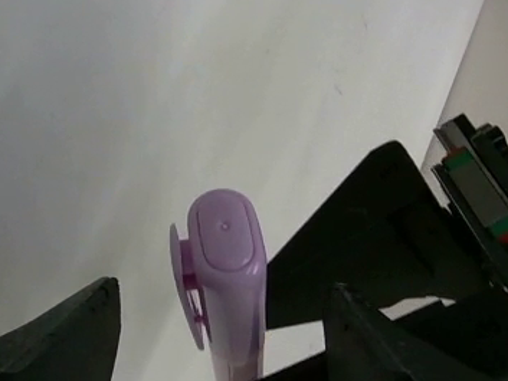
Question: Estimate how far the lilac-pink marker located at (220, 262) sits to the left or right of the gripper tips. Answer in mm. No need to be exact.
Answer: 2 mm right

